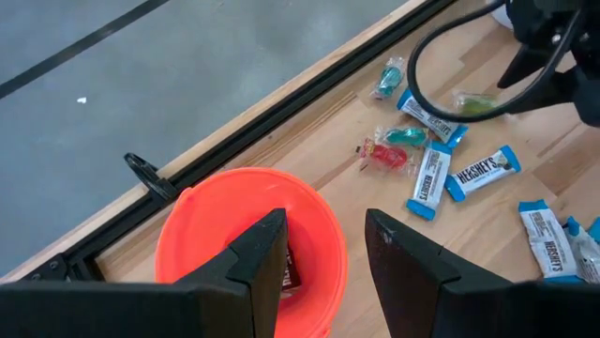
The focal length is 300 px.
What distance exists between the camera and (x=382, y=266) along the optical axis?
0.292ft

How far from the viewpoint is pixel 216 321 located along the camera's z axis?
40 millimetres

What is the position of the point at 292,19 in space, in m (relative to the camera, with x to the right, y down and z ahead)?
(-0.044, -0.755, 1.500)

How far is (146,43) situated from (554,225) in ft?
5.612

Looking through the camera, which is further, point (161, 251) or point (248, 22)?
point (248, 22)

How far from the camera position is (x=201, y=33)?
1497mm

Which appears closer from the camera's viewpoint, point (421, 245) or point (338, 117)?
point (421, 245)

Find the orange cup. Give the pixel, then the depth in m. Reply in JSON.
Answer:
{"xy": [187, 225], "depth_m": 0.262}

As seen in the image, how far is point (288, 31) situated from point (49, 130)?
47.30 inches

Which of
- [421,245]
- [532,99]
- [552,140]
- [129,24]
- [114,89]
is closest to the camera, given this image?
[421,245]

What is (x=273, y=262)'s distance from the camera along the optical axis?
0.077m

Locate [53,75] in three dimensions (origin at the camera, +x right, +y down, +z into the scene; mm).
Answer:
(-1204, -465, 1457)

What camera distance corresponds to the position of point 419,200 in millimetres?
346

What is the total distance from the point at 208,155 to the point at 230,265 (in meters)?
0.319

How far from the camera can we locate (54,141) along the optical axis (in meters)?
1.357

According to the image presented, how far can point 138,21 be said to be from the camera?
1536mm

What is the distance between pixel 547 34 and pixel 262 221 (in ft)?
0.964

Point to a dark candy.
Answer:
[292,268]

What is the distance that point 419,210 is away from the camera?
0.343 m
